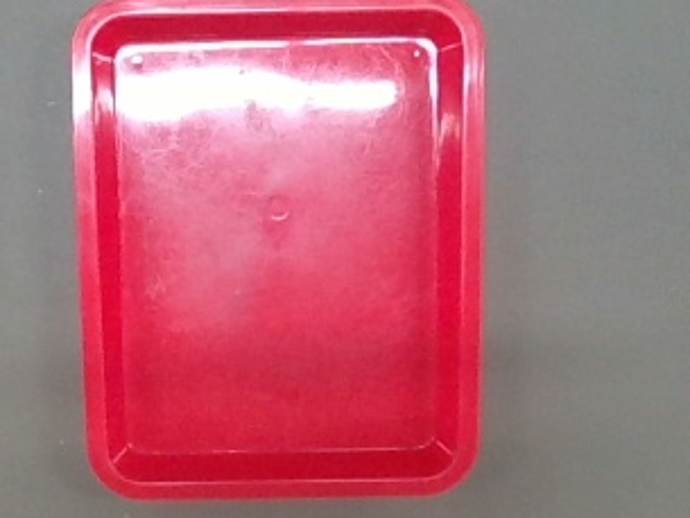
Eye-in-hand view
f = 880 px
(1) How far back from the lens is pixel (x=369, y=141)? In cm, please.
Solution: 60.1
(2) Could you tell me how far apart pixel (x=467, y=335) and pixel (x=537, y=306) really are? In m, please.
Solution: 0.063
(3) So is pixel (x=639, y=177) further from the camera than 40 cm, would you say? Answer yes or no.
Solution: Yes.
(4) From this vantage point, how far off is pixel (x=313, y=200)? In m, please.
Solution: 0.601
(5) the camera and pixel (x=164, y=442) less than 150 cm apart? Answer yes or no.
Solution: Yes.
